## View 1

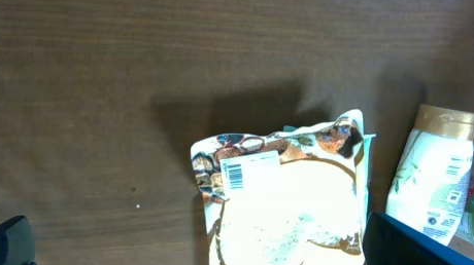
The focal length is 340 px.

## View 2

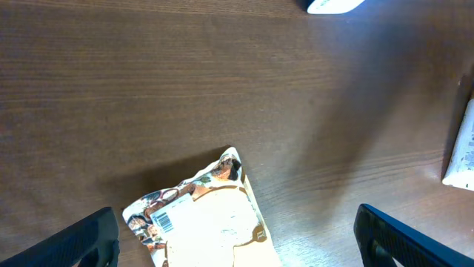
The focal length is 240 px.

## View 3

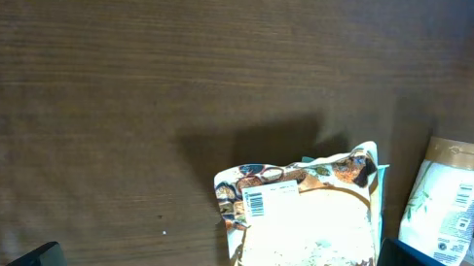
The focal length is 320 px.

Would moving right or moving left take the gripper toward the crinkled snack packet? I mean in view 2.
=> left
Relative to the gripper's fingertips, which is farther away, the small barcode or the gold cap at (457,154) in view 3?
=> gold cap
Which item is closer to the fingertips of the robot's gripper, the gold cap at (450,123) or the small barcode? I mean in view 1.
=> small barcode
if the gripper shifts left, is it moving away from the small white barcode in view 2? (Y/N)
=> N.
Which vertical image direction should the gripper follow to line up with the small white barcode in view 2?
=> down
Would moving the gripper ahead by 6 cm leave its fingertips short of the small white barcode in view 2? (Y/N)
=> Y.
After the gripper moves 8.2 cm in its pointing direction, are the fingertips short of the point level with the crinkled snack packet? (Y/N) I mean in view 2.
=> Y.
